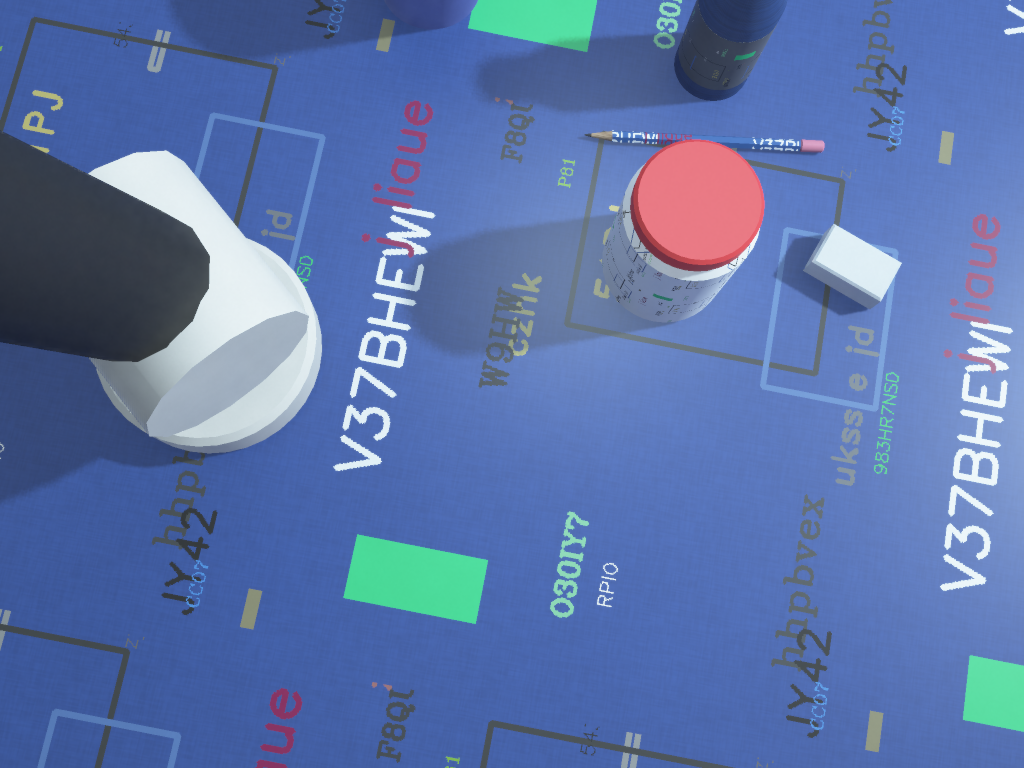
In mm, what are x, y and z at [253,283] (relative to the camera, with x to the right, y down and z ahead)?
(-117, -45, 519)

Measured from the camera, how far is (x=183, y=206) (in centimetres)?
52.0

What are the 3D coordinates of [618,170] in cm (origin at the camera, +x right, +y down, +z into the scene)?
(6.4, -12.8, 69.2)

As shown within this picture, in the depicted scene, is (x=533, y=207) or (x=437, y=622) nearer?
(x=437, y=622)

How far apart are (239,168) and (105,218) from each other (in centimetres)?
27.7

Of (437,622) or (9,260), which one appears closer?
(9,260)

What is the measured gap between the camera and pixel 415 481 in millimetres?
649

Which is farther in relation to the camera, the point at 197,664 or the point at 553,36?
the point at 553,36

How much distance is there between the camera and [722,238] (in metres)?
0.569

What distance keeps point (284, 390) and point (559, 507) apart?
6.55 inches

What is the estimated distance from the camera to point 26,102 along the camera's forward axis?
0.683 meters

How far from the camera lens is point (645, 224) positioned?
0.568m

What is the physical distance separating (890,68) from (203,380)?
18.25 inches

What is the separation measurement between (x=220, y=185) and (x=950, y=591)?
482mm

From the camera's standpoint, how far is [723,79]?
675mm

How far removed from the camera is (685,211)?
570 mm

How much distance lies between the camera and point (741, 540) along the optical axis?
0.652m
